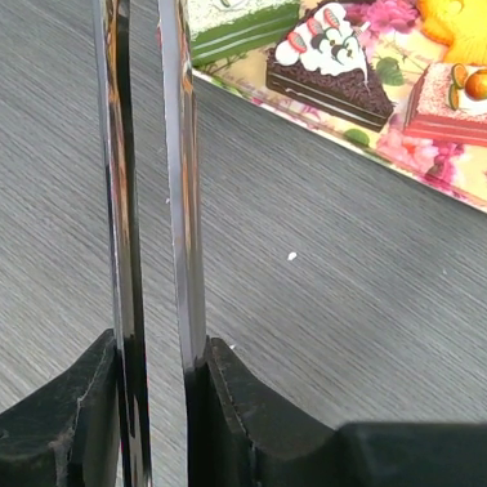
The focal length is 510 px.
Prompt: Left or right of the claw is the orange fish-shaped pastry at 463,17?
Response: The answer is right.

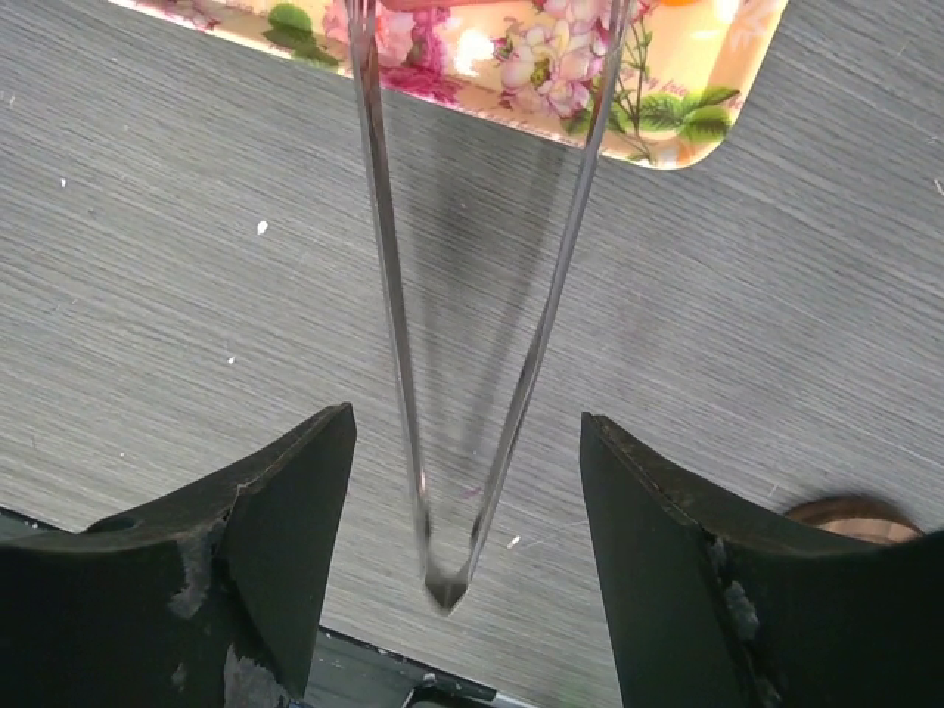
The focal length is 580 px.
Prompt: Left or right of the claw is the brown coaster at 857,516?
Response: The answer is right.

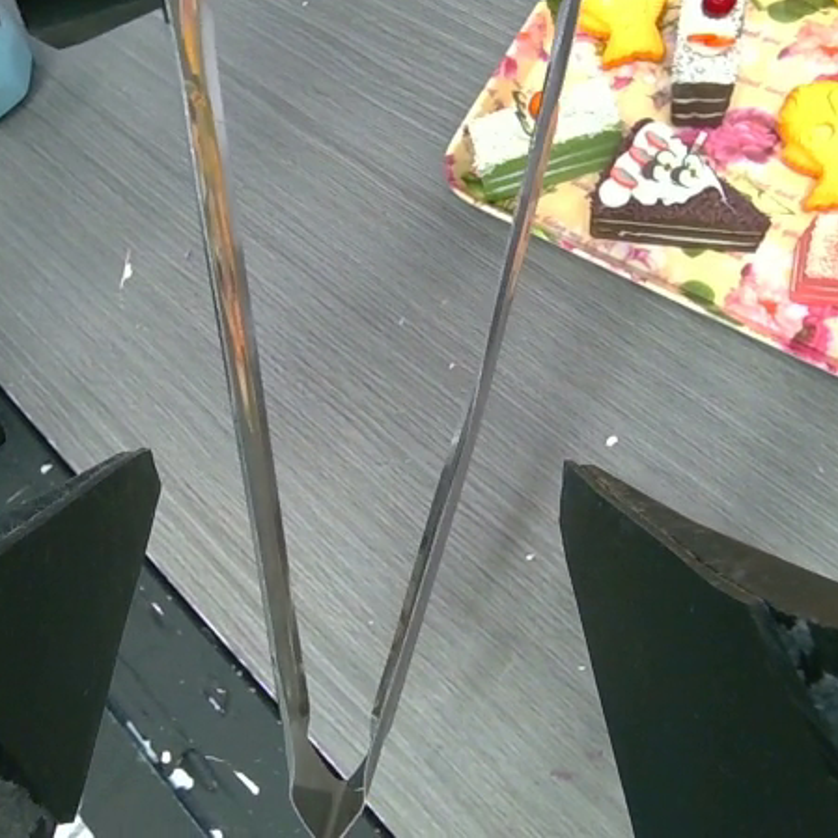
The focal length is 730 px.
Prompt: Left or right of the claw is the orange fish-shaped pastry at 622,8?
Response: The answer is right.

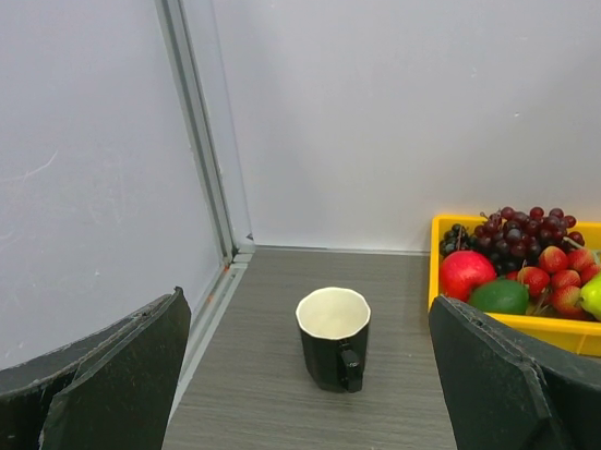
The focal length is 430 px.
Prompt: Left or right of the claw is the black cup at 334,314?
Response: The answer is right.

